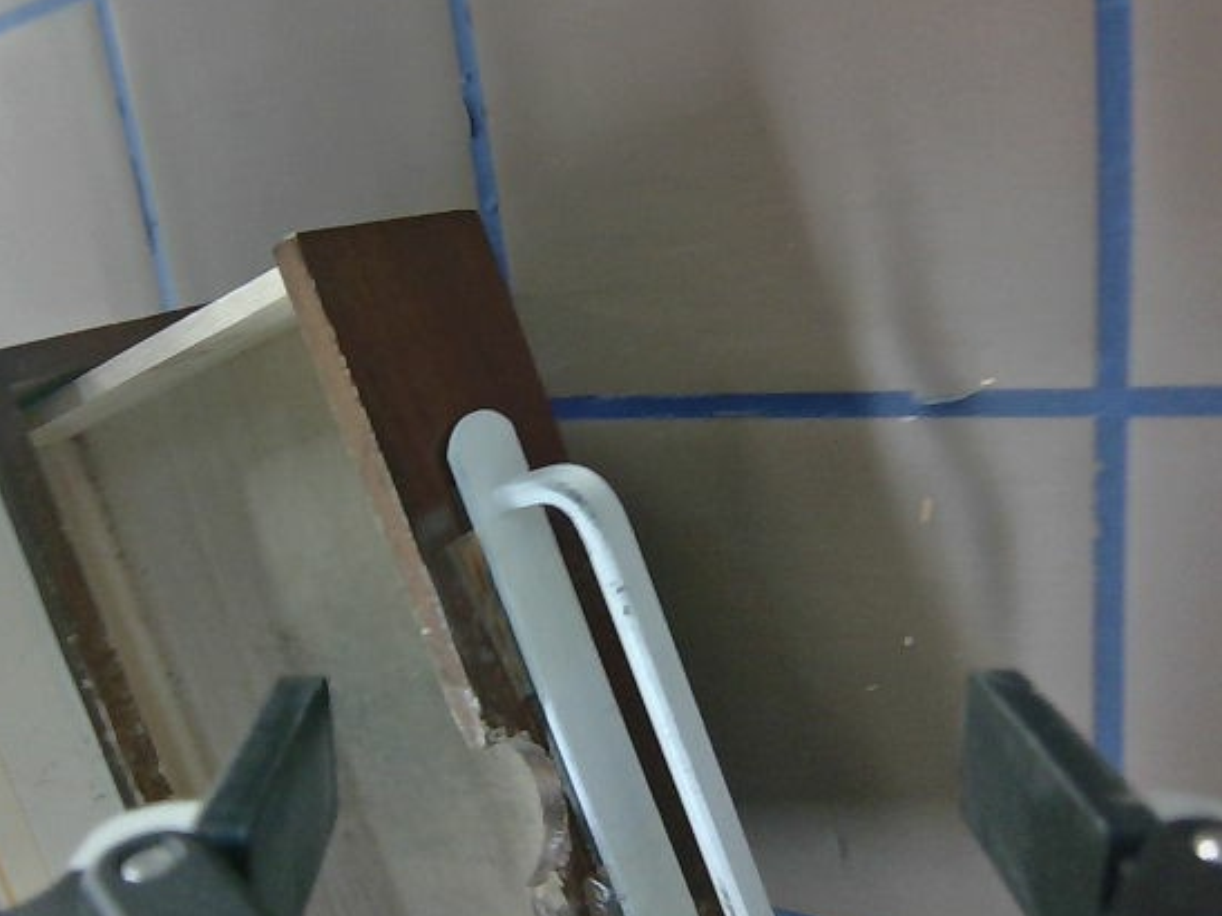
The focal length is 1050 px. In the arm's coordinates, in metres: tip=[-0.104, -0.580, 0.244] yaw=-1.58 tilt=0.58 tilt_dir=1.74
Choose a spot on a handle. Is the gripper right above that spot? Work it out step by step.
Handle: pixel (503, 494)
Spot straight below the gripper: (1006, 367)
Gap right in the picture ≈ -0.093 m
Gap up in the picture ≈ -0.014 m
Picture right, in the arm's axes = (cos(yaw), sin(yaw)) = (cos(-1.58), sin(-1.58)) = (-0.009, -1.000)
Picture up, in the arm's axes = (-sin(yaw), cos(yaw)) = (1.000, -0.009)
Move = gap right * picture right + gap up * picture up = -0.093 * (-0.009, -1.000) + (-0.014) * (1.000, -0.009) = (-0.013, 0.093) m
Goal = tip + move = (-0.104, -0.580) + (-0.013, 0.093) = (-0.117, -0.487) m
Length of the move = sqrt((-0.013)^2 + 0.093^2) = 0.094 m
Lined up (within 0.02 m)? 0.094 >= 0.02, so no
